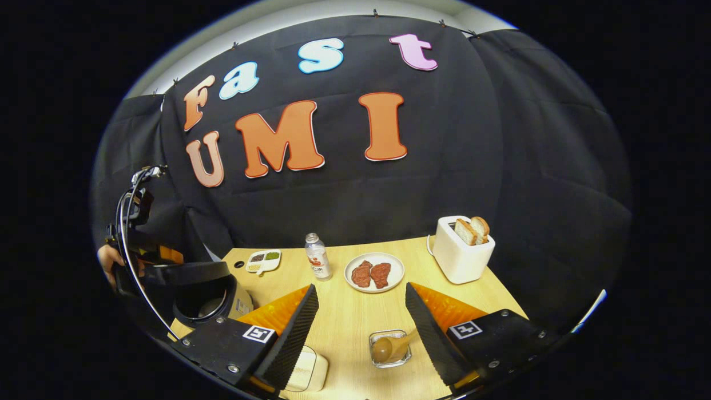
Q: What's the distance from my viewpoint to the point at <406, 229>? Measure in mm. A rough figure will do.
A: 740 millimetres
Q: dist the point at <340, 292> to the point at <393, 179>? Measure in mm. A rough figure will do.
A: 473 millimetres
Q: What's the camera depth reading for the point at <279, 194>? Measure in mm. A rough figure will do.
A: 702 millimetres
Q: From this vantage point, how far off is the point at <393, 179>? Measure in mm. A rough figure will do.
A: 667 millimetres
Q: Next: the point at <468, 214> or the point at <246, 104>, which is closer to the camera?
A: the point at <246, 104>
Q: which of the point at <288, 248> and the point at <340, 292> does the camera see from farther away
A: the point at <288, 248>
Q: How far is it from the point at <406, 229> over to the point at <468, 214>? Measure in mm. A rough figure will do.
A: 296 millimetres
